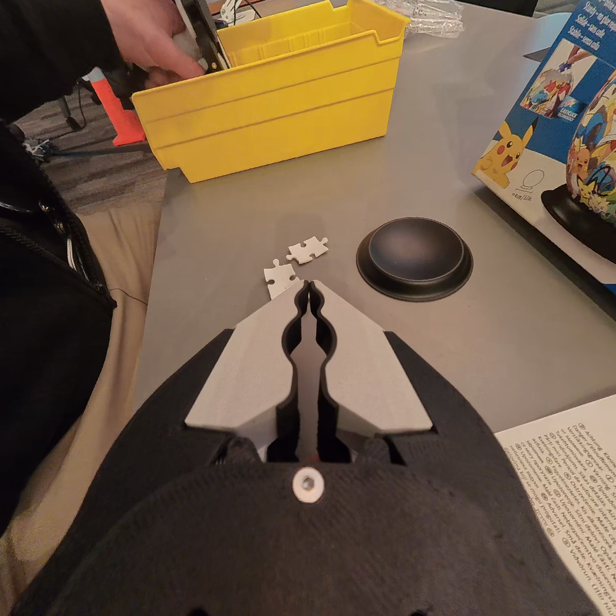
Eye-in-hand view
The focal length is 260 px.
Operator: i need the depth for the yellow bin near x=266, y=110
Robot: 28.2 cm from the camera.
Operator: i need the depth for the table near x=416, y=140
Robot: 31.8 cm from the camera.
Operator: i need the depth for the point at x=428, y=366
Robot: 8.2 cm from the camera.
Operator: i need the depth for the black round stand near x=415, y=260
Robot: 20.1 cm from the camera.
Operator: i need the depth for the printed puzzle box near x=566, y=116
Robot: 17.2 cm from the camera.
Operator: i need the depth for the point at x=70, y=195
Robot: 188.7 cm from the camera.
